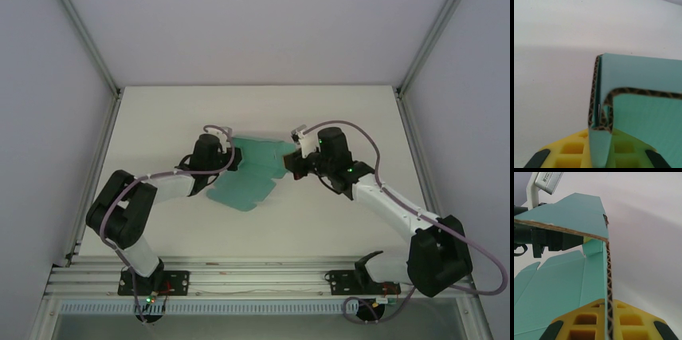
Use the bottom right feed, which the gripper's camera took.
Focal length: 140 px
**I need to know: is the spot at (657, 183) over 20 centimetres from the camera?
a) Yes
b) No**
a) Yes

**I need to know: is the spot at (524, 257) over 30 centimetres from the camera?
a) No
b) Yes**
b) Yes

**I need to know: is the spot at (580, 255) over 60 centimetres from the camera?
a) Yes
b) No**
b) No

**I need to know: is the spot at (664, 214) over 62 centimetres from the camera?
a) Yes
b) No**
b) No

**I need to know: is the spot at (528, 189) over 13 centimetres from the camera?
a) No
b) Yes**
b) Yes

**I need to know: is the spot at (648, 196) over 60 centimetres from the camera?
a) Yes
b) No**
b) No

